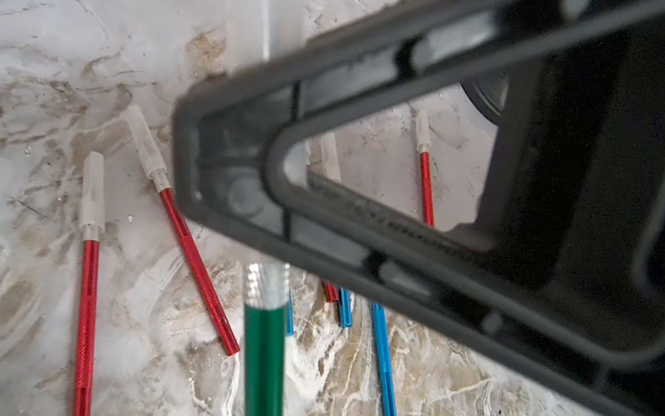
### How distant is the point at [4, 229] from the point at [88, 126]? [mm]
roughly 74 mm

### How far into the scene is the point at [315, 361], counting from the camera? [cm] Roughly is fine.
The depth is 26 cm.

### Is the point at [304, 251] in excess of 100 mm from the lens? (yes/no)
No

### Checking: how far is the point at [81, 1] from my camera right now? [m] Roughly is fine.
About 0.26 m.

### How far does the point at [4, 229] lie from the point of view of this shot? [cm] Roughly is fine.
The camera is 18 cm from the point at [4, 229].

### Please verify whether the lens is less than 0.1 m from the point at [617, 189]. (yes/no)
Yes

